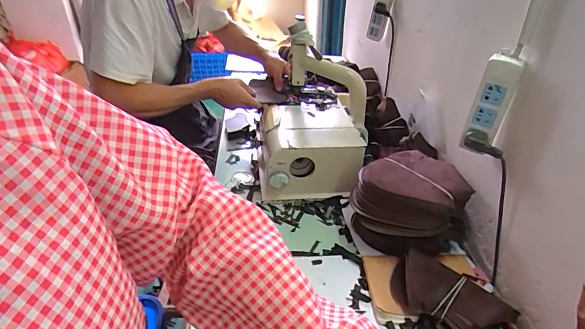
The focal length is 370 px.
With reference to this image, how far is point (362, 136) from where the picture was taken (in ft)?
2.84

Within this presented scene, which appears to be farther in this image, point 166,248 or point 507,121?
point 507,121

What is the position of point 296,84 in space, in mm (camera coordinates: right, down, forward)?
(12, -215, 988)

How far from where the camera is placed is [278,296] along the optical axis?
30.2cm

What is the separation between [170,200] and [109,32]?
1.897 ft

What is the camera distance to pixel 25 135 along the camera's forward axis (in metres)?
0.20

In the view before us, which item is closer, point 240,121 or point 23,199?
point 23,199

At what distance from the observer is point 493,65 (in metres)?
0.59

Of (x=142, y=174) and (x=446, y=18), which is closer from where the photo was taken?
(x=142, y=174)

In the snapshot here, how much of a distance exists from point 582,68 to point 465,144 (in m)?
0.20

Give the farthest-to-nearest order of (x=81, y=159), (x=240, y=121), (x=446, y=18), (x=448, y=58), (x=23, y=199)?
(x=240, y=121), (x=448, y=58), (x=446, y=18), (x=81, y=159), (x=23, y=199)

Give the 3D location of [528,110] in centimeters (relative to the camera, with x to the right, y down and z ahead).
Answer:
(39.0, -8.9, 60.0)

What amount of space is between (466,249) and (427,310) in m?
0.22

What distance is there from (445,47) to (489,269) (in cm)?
56.7

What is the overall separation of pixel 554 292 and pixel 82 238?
636 millimetres

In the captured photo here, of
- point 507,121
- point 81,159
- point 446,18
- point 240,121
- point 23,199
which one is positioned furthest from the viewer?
point 240,121

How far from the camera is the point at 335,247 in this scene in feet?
2.47

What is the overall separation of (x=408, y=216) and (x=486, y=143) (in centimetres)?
18.3

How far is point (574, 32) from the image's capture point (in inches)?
20.25

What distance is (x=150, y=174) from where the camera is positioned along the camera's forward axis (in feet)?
0.95

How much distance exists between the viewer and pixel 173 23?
0.84m

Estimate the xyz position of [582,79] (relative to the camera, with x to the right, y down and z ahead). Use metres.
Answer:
(0.436, -0.127, 0.543)

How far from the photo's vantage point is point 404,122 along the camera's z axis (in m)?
1.02
